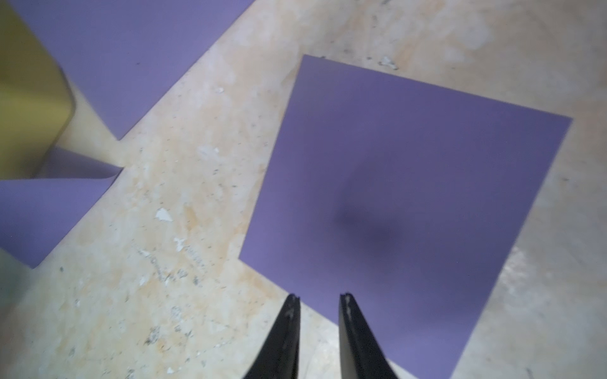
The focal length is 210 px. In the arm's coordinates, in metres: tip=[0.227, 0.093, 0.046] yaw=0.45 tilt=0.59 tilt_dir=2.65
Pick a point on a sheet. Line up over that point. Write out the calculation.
Sheet: pixel (60, 198)
Where the gripper would land: (338, 270)
Error right in the image ≈ -0.268 m
Error up in the image ≈ 0.037 m
Image right, in the arm's axes = (cos(yaw), sin(yaw)) = (cos(0.45), sin(0.45)) = (0.900, 0.435)
Image up, in the arm's axes = (-sin(yaw), cos(yaw)) = (-0.435, 0.900)
Move = error right × image right + error up × image up = -0.268 × (0.900, 0.435) + 0.037 × (-0.435, 0.900) = (-0.257, -0.083) m
Goal = tip + move = (0.227, 0.093) + (-0.257, -0.083) = (-0.030, 0.010) m
Distance to move = √((-0.257)² + (-0.083)²) = 0.270 m
Lined up to begin with (within 0.02 m)? 0.270 ≥ 0.02, so no
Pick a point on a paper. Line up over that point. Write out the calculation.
Paper: pixel (407, 169)
Where the gripper would land: (338, 270)
Error right in the image ≈ 0.040 m
Error up in the image ≈ 0.060 m
Image right, in the arm's axes = (cos(yaw), sin(yaw)) = (cos(0.45), sin(0.45)) = (0.900, 0.435)
Image up, in the arm's axes = (-sin(yaw), cos(yaw)) = (-0.435, 0.900)
Move = error right × image right + error up × image up = 0.040 × (0.900, 0.435) + 0.060 × (-0.435, 0.900) = (0.010, 0.071) m
Goal = tip + move = (0.227, 0.093) + (0.010, 0.071) = (0.237, 0.164) m
Distance to move = √(0.010² + 0.071²) = 0.072 m
Lined up to begin with (within 0.02 m)? 0.072 ≥ 0.02, so no
